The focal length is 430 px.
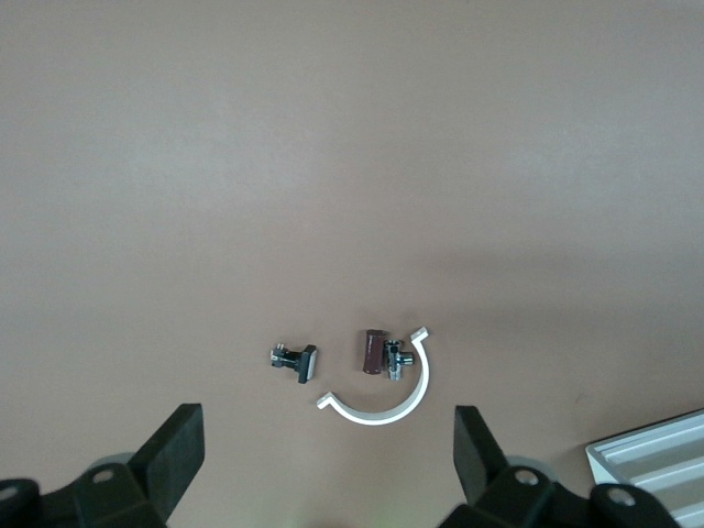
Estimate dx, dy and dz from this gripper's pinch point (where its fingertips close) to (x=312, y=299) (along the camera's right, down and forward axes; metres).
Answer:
(-0.053, -0.016, 0.471)

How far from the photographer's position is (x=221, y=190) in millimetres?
611

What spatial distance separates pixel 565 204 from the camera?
2.009 ft

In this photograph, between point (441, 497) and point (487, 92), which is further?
point (441, 497)

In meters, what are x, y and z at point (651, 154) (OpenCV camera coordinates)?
(0.422, -0.163, 0.601)

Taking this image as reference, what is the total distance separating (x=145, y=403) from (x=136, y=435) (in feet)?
0.188

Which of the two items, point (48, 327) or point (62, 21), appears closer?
point (62, 21)

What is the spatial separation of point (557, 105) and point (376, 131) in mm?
254

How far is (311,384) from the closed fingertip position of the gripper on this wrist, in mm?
509

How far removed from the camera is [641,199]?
24.05 inches

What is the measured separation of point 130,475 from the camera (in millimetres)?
105

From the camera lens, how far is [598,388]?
65.6 centimetres

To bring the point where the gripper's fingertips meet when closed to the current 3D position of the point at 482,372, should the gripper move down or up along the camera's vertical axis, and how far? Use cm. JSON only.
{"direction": "down", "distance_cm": 9.7}

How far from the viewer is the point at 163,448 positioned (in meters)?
0.119

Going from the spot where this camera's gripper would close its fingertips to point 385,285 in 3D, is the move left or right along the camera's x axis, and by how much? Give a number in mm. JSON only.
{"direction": "right", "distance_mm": 55}

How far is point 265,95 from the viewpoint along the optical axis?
0.590m

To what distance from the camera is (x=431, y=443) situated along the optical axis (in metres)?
0.671

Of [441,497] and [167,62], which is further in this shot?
[441,497]

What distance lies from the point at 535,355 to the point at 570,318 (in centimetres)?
7.7

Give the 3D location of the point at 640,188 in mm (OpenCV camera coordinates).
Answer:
(411, -115, 608)

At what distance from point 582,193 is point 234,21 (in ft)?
1.777

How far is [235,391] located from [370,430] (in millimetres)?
218

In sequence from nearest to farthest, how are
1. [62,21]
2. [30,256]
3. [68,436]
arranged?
[62,21]
[30,256]
[68,436]

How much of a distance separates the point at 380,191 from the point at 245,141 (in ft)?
0.664

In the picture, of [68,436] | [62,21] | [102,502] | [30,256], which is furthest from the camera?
[68,436]

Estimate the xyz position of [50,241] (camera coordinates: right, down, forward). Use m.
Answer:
(-0.450, -0.040, 0.622)

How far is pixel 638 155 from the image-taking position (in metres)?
0.601
